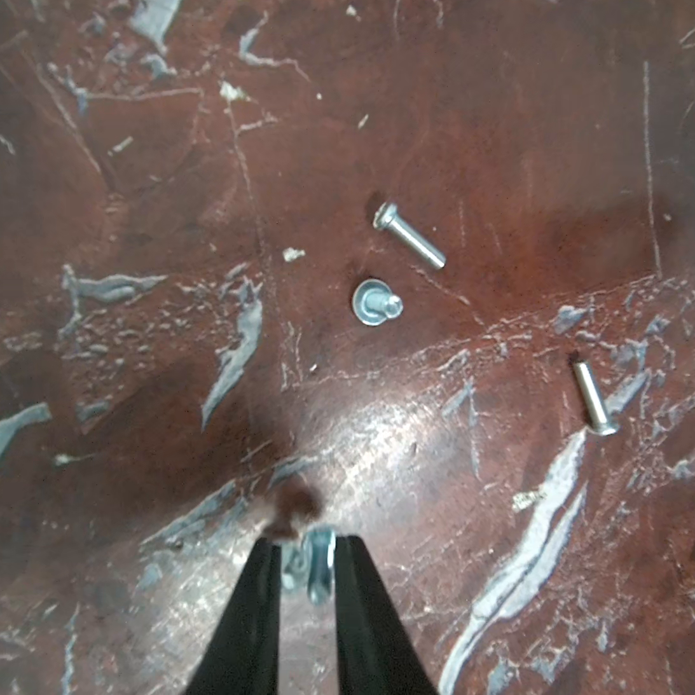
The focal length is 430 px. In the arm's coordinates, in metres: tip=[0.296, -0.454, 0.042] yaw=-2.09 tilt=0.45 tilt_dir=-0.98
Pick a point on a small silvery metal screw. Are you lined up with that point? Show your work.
Small silvery metal screw: pixel (318, 565)
Going straight down, the gripper lands at: (288, 501)
Gap right in the picture ≈ 0.008 m
Gap up in the picture ≈ -0.018 m
Picture right, in the arm's axes = (cos(yaw), sin(yaw)) = (cos(-2.09), sin(-2.09)) = (-0.496, -0.868)
Picture up, in the arm's axes = (-sin(yaw), cos(yaw)) = (0.868, -0.496)
Move = gap right × picture right + gap up × picture up = 0.008 × (-0.496, -0.868) + (-0.018) × (0.868, -0.496) = (-0.020, 0.002) m
Target = tip + move = (0.296, -0.454) + (-0.020, 0.002) = (0.276, -0.452) m
Distance to move = √((-0.020)² + 0.002²) = 0.02010 m
Lined up (within 0.02 m)? 0.02010 ≥ 0.02, so no
